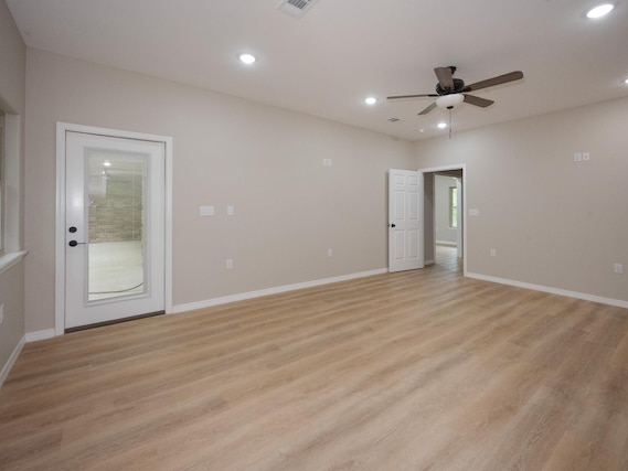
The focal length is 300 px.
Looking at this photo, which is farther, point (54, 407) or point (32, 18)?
point (32, 18)

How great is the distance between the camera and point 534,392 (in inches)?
84.1

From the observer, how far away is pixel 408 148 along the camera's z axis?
6.72 meters

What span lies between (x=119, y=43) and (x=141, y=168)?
1.27 metres

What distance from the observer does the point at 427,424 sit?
1.81 meters

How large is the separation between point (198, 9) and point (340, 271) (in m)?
4.24

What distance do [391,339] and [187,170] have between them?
3.15m

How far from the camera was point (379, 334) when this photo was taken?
312 cm

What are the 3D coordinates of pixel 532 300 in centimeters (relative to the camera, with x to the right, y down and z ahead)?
(316, 94, 434)

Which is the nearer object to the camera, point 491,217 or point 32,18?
point 32,18

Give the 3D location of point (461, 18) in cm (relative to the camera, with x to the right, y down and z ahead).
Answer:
(125, -183, 254)

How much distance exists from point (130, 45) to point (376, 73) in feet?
8.52

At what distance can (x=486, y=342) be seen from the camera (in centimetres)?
292

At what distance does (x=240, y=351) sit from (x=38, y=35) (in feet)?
11.4

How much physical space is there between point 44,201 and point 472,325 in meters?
4.69

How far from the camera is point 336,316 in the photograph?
12.2 feet

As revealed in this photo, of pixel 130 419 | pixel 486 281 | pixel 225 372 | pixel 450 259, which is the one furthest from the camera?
pixel 450 259

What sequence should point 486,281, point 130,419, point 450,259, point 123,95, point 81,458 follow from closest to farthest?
point 81,458 < point 130,419 < point 123,95 < point 486,281 < point 450,259

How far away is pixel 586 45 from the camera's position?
2.87 metres

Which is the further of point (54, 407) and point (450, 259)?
point (450, 259)

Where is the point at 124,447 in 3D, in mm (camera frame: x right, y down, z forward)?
(-1023, 1144, 1643)

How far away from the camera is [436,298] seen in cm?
443

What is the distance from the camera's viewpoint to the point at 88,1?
94.5 inches
